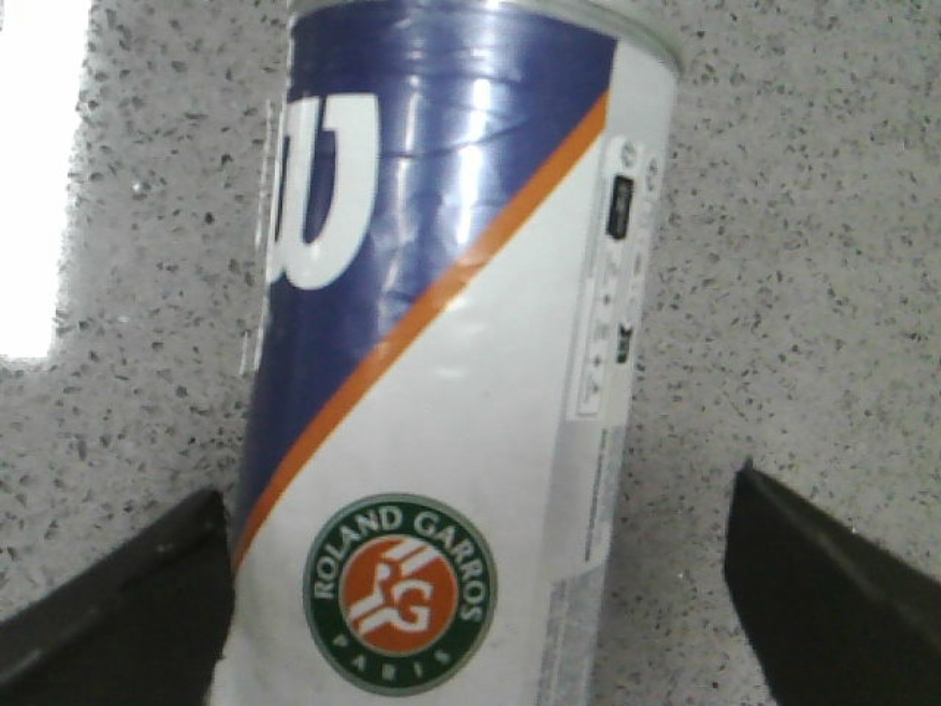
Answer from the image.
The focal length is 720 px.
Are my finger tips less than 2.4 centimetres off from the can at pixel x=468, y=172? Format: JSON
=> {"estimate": false}
